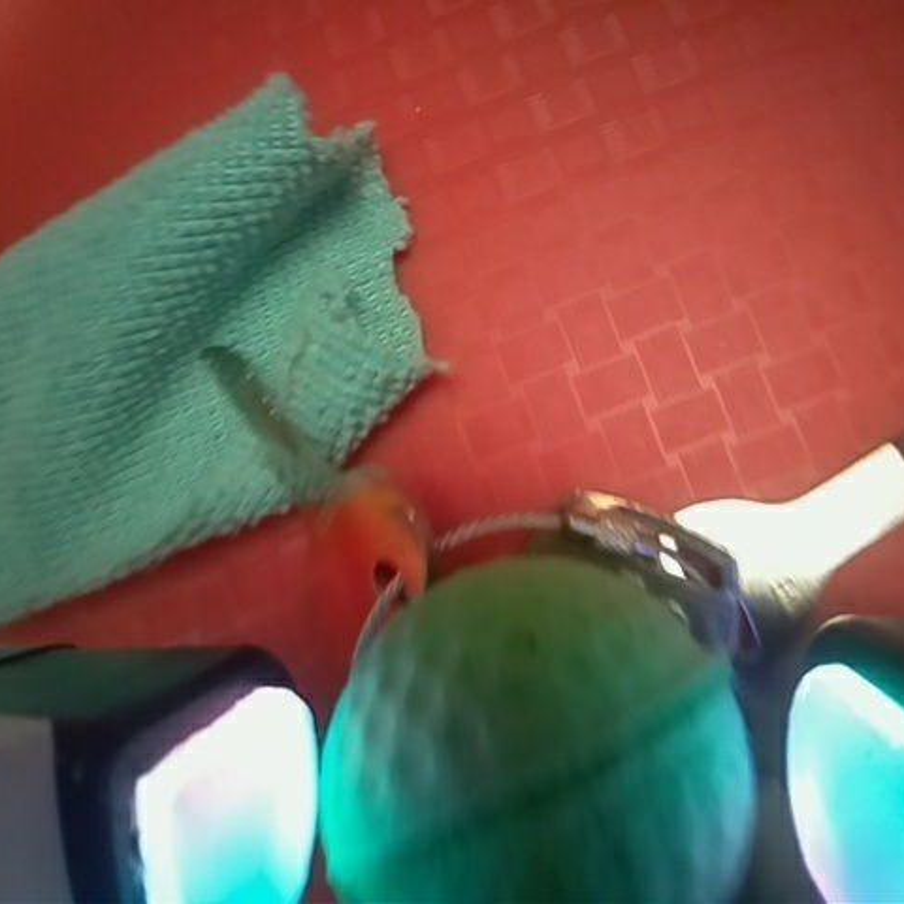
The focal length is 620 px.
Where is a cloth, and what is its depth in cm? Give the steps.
Pixel: (104, 452)
Endpoints: (57, 219), (252, 522)
Size in the image = sqrt((252 - 57)^2 + (522 - 219)^2) = 360 px
True size ≈ 5.3 cm
Distance from the camera = focal length * true size / size in the image = 620 * 5.3 / 360 = 9.1 cm
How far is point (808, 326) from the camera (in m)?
0.087
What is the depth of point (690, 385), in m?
0.088
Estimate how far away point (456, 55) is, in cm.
9.3
